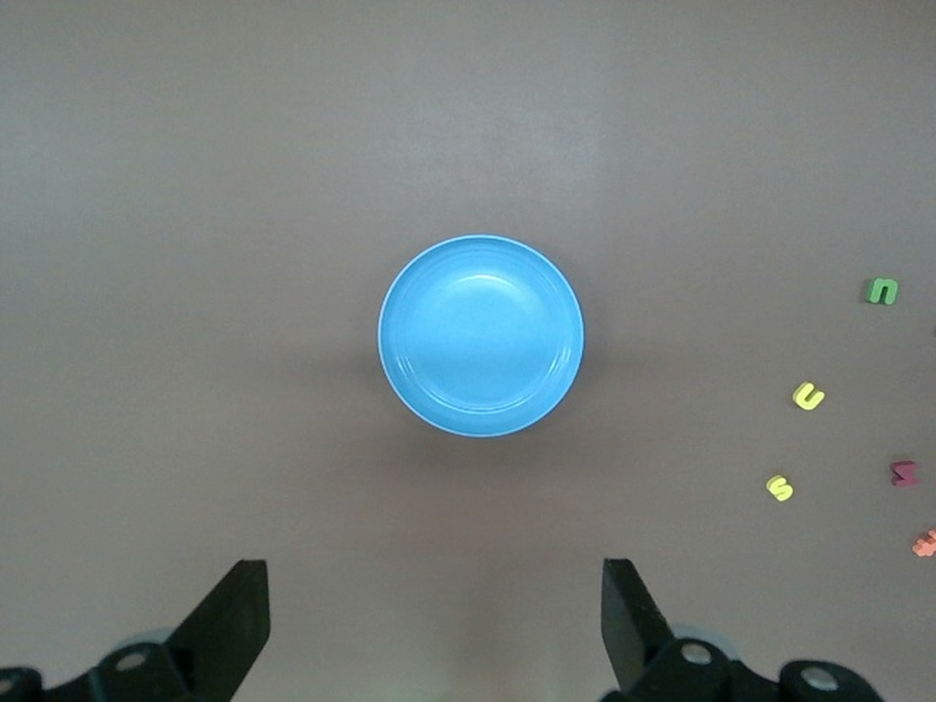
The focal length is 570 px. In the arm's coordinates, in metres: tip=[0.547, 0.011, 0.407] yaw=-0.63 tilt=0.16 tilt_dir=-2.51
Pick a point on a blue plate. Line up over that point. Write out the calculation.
Blue plate: pixel (478, 329)
Going straight down, the gripper lands at: (481, 323)
Error right in the picture ~ -0.003 m
Error up in the picture ~ -0.006 m
Picture right, in the arm's axes = (cos(yaw), sin(yaw)) = (cos(-0.63), sin(-0.63)) = (0.808, -0.589)
Picture up, in the arm's axes = (-sin(yaw), cos(yaw)) = (0.589, 0.808)
Move = error right * picture right + error up * picture up = -0.003 * (0.808, -0.589) + (-0.006) * (0.589, 0.808) = (-0.006, -0.003) m
Goal = tip + move = (0.547, 0.011) + (-0.006, -0.003) = (0.541, 0.008) m
Distance to move = sqrt((-0.006)**2 + (-0.003)**2) = 0.007 m
Lined up before the move (within 0.02 m)? 0.007 < 0.02, so yes
